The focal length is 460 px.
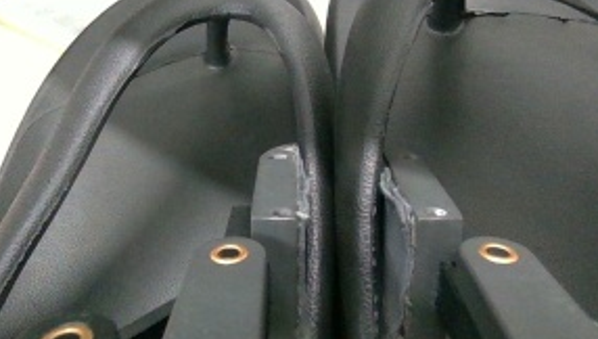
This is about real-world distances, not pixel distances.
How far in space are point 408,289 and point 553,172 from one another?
0.103m

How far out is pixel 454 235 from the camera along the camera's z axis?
0.075m

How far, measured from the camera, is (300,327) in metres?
0.080

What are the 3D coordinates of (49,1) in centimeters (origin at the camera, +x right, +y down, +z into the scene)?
(-15.1, -10.2, 27.1)

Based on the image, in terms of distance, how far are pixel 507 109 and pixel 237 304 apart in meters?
0.141

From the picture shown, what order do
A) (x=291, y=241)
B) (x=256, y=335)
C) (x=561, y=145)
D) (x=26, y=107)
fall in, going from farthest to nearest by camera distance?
(x=26, y=107)
(x=561, y=145)
(x=291, y=241)
(x=256, y=335)

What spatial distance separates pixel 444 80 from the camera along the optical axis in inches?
6.80

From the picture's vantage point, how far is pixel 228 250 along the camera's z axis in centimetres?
7.3

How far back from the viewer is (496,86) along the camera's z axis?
17.1cm

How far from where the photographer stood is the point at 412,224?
76 mm

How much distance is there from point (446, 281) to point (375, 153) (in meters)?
0.030

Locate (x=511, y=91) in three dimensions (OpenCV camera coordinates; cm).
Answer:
(8.0, -3.0, 17.0)

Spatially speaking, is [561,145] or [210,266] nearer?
[210,266]

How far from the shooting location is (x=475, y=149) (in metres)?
0.160

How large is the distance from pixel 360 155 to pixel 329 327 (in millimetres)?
33

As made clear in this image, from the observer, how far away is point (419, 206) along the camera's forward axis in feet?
0.257

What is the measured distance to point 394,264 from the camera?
0.081m

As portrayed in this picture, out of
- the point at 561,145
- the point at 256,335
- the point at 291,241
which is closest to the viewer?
the point at 256,335

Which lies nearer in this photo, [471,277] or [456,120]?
[471,277]

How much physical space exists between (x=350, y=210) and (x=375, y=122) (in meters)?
0.020

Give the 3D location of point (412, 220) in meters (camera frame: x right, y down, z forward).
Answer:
(0.019, 0.008, 0.076)

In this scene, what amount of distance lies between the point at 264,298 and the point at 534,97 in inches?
5.80

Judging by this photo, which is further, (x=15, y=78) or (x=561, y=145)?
(x=15, y=78)
